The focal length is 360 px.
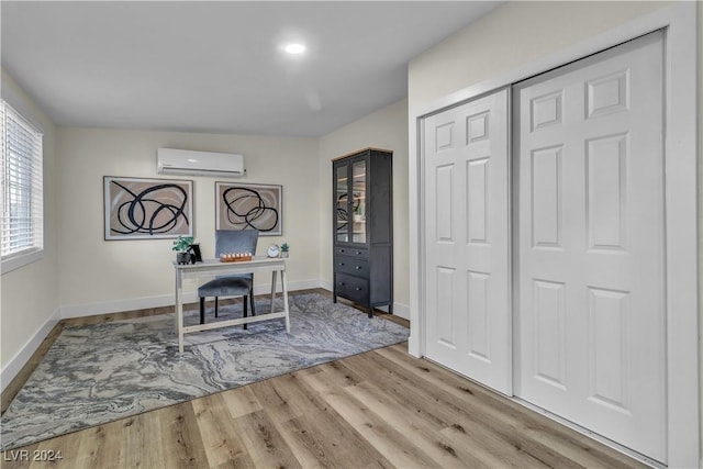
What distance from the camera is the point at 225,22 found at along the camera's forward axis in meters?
2.30

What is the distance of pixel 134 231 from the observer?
4805mm

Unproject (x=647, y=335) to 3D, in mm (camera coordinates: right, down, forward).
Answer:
(1373, 469, 1651)

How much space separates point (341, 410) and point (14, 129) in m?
3.59

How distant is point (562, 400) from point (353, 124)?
13.3ft

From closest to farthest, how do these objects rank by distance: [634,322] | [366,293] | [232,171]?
1. [634,322]
2. [366,293]
3. [232,171]

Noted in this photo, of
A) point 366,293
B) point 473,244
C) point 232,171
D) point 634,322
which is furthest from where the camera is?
point 232,171

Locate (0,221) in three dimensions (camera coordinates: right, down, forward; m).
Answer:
(-2.59, -0.10, 2.63)

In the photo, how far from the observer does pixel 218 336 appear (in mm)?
3588

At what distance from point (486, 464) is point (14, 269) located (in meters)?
3.57

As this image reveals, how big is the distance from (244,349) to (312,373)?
2.74 ft

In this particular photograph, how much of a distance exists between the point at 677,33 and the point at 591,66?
0.36 m

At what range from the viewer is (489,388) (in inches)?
93.9

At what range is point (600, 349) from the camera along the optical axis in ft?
6.00

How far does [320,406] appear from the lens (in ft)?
7.33

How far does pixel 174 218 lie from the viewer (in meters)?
4.99

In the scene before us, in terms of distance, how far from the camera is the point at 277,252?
368cm

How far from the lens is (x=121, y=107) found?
3.86 metres

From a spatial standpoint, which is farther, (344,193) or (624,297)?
(344,193)

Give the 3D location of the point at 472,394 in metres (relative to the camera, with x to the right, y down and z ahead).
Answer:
(0.80, 1.05, 2.33)

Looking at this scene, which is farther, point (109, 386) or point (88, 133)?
point (88, 133)

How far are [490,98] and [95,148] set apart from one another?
483 centimetres

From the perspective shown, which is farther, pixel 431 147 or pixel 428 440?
pixel 431 147
